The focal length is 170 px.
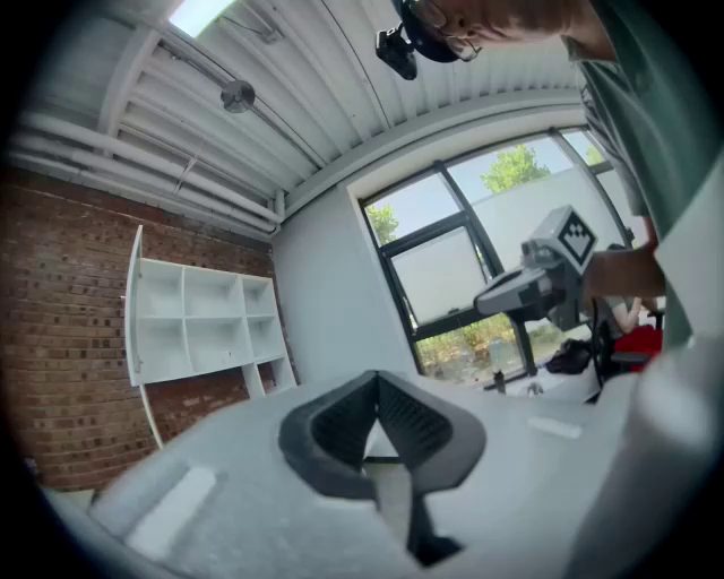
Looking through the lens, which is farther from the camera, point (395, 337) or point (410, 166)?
point (410, 166)

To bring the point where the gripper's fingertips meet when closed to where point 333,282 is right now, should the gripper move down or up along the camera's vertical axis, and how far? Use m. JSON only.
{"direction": "up", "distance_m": 0.106}

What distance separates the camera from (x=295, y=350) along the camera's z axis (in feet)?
5.294

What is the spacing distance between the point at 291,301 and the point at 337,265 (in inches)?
25.94

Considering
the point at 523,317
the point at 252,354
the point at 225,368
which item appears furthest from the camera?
the point at 252,354

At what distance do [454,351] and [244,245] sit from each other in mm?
2313

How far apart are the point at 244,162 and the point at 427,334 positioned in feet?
7.380

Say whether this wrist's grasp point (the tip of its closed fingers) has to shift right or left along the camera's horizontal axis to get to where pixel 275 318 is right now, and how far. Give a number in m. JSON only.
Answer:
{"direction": "left", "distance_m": 0.794}

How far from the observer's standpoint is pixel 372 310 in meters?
1.348

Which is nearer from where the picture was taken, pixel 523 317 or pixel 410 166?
pixel 523 317

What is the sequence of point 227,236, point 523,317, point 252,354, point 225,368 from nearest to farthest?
1. point 523,317
2. point 225,368
3. point 252,354
4. point 227,236

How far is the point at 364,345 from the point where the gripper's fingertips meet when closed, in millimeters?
1304

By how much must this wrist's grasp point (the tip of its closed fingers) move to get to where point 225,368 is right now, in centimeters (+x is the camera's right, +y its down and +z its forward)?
(-88.2, 43.3, 68.6)

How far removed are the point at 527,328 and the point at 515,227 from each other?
3.010 feet

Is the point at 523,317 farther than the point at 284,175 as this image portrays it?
No

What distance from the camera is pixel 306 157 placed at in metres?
1.385

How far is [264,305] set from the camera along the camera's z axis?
1365 mm

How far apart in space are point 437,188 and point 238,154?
190.9 centimetres

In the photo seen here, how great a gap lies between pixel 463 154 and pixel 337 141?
1.307 m

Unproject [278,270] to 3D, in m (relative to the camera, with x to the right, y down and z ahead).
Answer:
(-1.041, -0.196, 1.806)

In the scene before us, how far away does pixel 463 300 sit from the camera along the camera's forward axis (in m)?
1.442

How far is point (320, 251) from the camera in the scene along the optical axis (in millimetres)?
1597

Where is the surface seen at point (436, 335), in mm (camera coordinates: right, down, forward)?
(575, 414, 1407)

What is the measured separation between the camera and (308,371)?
1536 millimetres

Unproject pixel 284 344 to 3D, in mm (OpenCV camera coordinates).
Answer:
(-698, 461, 1269)

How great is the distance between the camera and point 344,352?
140.6 centimetres

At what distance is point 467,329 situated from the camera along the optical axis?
137.5 centimetres
